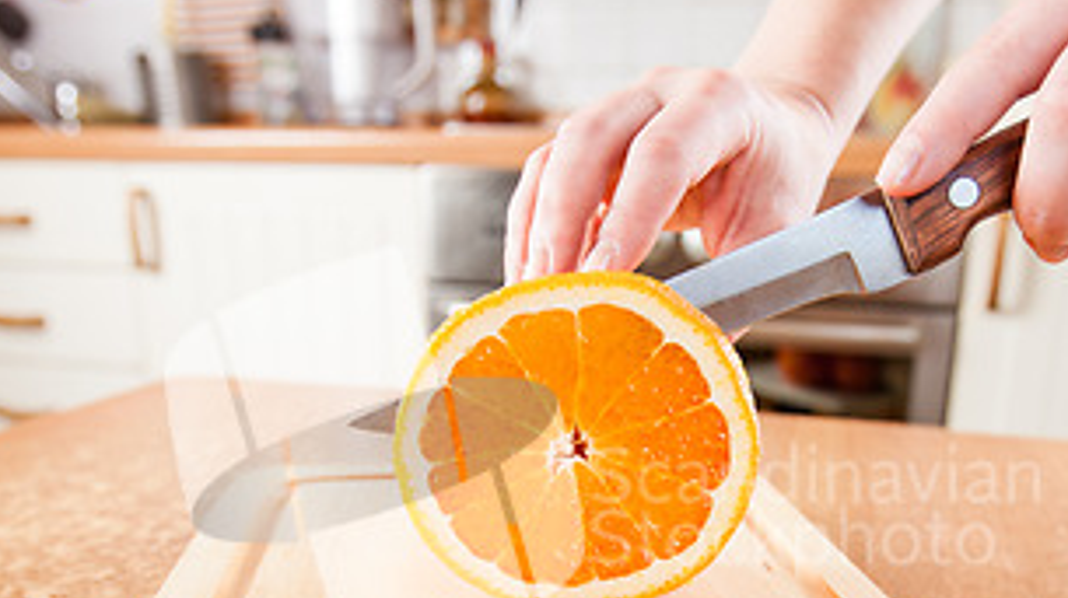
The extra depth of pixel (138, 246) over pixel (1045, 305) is 0.2 meters.
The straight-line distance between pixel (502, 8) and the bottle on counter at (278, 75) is 0.3 meters.
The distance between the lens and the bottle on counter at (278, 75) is 1.8 meters.
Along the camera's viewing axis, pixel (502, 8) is 1.7 meters out.
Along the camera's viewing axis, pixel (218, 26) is 1.8 meters out.
